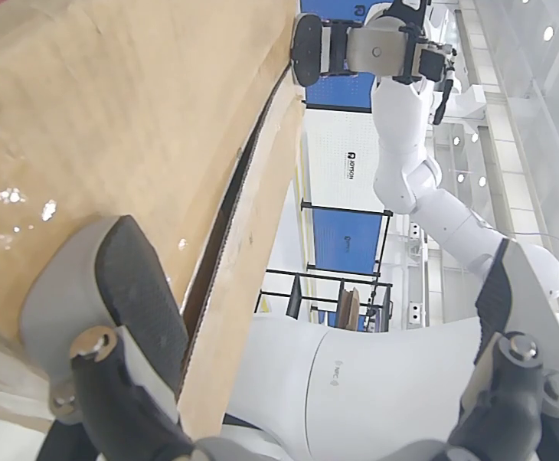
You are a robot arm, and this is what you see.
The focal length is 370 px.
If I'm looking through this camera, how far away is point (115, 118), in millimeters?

101 mm.

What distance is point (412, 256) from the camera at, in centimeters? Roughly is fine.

529 cm.

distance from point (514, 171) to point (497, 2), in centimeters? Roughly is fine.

357 cm.

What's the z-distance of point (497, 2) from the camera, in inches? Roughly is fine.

252 in.

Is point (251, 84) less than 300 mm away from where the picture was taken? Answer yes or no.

Yes.

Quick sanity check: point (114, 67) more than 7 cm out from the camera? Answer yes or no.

Yes.

